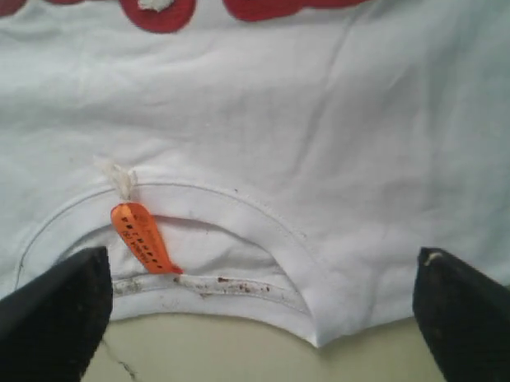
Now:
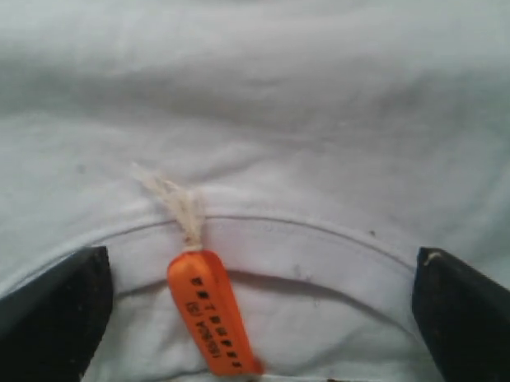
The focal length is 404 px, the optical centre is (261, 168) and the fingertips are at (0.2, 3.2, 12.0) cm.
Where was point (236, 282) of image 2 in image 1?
[159, 222]
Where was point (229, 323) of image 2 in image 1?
[149, 243]
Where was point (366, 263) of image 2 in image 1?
[232, 208]
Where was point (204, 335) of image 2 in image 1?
[137, 249]
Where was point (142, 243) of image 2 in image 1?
[107, 200]
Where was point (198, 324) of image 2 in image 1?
[132, 243]
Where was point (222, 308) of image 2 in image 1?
[143, 234]
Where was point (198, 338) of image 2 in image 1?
[134, 252]
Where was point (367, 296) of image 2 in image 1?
[233, 228]
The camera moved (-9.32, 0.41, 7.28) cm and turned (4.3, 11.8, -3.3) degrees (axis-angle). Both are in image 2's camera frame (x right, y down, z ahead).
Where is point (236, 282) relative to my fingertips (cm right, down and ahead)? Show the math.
Same point in image 1: (159, 222)
Lens distortion: small
Corrected for the turn = (159, 222) rotated by (-4.3, -11.8, 3.3) degrees = (58, 250)
Shift in x = 58 - 236 = -178 px
Pixels from centre = 58 - 261 = -203 px
Depth = (focal length · move right - pixels from centre · move ahead) / shift = (404 · (-9.32) - (-203) · 7.28) / (-178) = (-3765.28 - (-1477.84)) / (-178) = -2287.44 / (-178) = 12.9 cm
Right of the camera = (x - centre x) · depth / focal length = (236 - 261) · 12.9 / 404 = -0.8 cm
Down from the camera = (y - centre y) · depth / focal length = (282 - 168) · 12.9 / 404 = 3.6 cm
Offset = (right, down, depth) - fingertips = (-0.8, 3.6, 12.9) - (0.2, 3.2, 12.0) = (-1.0, 0.4, 0.9) cm
Between the fingers? maybe
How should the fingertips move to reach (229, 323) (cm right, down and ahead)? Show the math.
Same point in image 1: (149, 243)
Lens distortion: small
Corrected for the turn = (149, 243) rotated by (-4.3, -11.8, 3.3) degrees = (44, 273)
Shift in x = 44 - 229 = -185 px
Pixels from centre = 44 - 261 = -217 px
Depth = (focal length · move right - pixels from centre · move ahead) / shift = (404 · (-9.32) - (-217) · 7.28) / (-185) = (-3765.28 - (-1579.76)) / (-185) = -2185.52 / (-185) = 11.8 cm
Right of the camera = (x - centre x) · depth / focal length = (229 - 261) · 11.8 / 404 = -0.9 cm
Down from the camera = (y - centre y) · depth / focal length = (323 - 168) · 11.8 / 404 = 4.5 cm
Offset = (right, down, depth) - fingertips = (-0.9, 4.5, 11.8) - (0.2, 3.2, 12.0) = (-1.1, 1.3, -0.2) cm
Between the fingers? maybe
